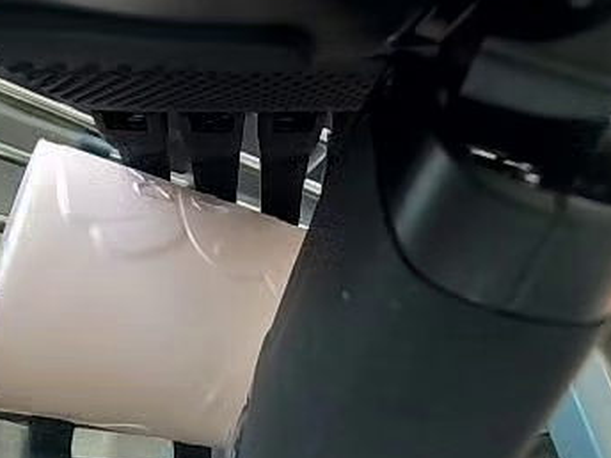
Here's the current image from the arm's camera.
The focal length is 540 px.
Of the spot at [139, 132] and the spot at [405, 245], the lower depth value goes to the spot at [405, 245].
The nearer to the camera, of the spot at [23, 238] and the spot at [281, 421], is the spot at [281, 421].
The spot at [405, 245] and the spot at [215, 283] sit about 3.0 inches from each other.
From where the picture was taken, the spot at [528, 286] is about 2.4 inches away.
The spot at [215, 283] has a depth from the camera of 5.1 inches.
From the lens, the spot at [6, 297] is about 4.6 inches away.
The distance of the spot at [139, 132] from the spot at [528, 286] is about 3.2 inches.
